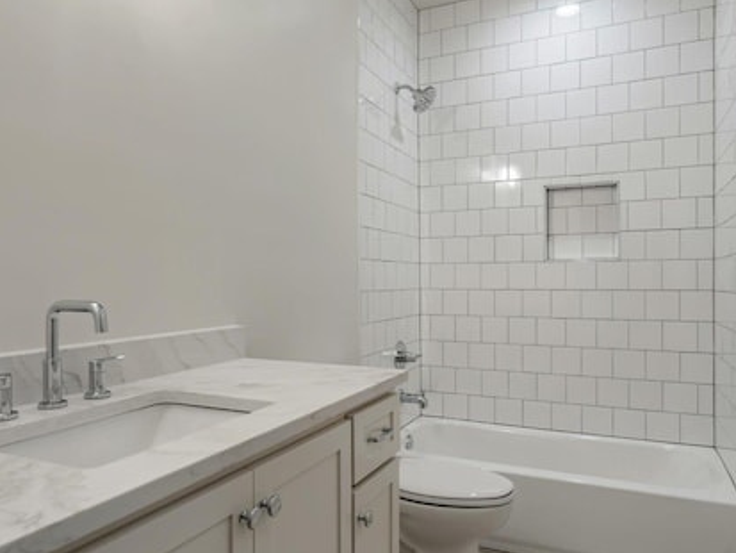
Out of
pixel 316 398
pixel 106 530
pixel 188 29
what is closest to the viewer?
pixel 106 530

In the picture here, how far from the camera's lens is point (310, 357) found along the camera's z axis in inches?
83.5

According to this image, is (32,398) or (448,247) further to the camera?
(448,247)

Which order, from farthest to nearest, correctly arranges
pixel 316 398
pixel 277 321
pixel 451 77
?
pixel 451 77 > pixel 277 321 > pixel 316 398

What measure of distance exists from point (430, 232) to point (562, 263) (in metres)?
0.75

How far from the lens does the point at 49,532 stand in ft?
1.74

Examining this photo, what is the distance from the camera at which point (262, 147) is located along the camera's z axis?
6.14 ft

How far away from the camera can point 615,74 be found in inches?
110

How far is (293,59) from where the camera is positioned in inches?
80.9

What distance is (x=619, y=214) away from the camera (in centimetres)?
281

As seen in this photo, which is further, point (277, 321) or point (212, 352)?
point (277, 321)

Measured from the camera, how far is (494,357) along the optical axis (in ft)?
10.0

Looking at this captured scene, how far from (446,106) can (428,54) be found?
34 cm

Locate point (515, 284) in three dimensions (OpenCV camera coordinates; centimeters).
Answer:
(80, 4, 301)

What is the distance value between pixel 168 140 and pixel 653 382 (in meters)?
2.48

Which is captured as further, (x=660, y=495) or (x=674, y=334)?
(x=674, y=334)

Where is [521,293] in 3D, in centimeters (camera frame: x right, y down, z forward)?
(83, 9, 299)

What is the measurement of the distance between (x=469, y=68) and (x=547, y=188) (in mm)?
813

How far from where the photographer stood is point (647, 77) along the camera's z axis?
8.98ft

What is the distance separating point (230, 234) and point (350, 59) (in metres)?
1.18

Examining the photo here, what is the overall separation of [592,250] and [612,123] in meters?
0.64

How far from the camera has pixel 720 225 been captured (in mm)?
2451

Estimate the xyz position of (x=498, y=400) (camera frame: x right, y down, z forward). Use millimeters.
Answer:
(716, 681, 3044)
